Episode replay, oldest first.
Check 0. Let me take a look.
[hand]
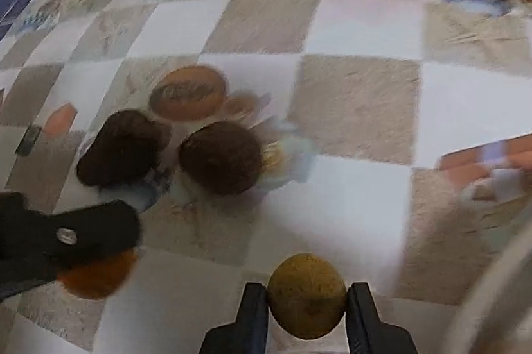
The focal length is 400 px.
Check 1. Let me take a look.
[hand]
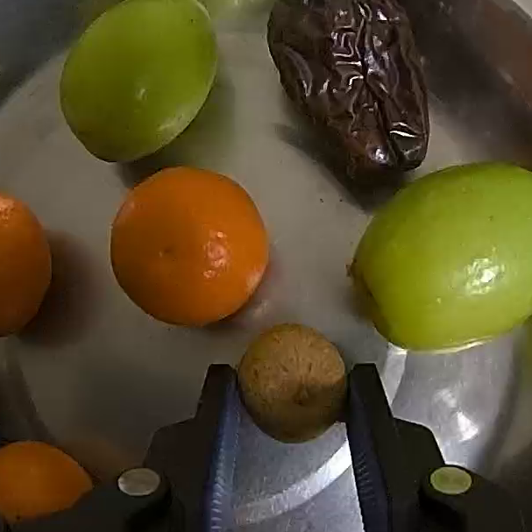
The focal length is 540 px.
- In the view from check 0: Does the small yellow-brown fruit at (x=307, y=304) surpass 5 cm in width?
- nope
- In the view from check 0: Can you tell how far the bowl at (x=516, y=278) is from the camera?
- 12.2 cm
